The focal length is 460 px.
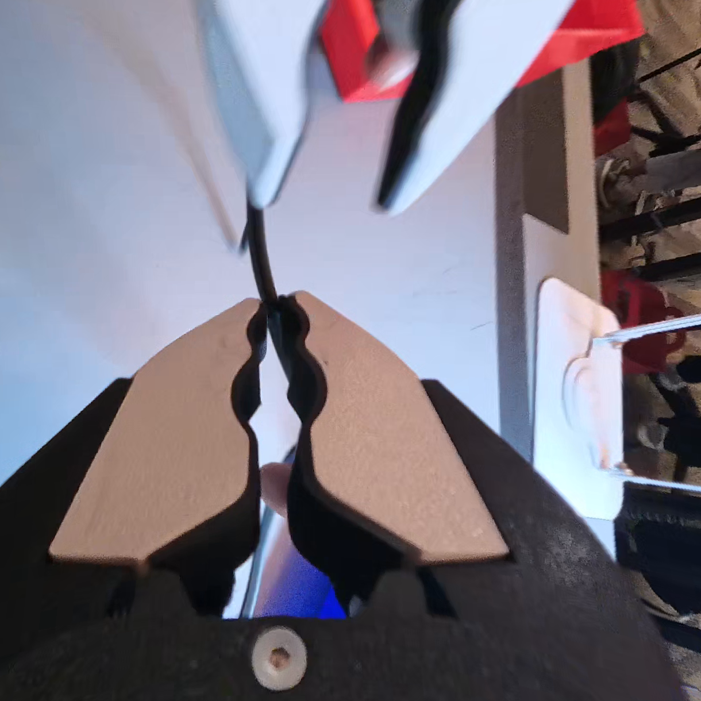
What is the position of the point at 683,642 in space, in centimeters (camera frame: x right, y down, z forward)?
(102.2, 91.6, 168.9)

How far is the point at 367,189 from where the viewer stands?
350 mm

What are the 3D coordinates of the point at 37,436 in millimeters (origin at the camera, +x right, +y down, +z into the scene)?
(-145, 40, 196)

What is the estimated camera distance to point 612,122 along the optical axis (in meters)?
1.830

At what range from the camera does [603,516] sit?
526 millimetres

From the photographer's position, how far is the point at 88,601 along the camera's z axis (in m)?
0.055

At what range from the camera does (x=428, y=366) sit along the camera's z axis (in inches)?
14.87

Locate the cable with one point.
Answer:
(260, 259)

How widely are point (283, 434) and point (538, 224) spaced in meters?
0.370

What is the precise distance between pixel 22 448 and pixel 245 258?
0.156 meters

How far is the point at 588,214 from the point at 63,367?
22.89 inches

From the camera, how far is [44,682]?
45 mm

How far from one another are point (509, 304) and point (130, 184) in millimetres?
350

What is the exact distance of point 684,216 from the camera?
6.041ft

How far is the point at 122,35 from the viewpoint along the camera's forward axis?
233 millimetres
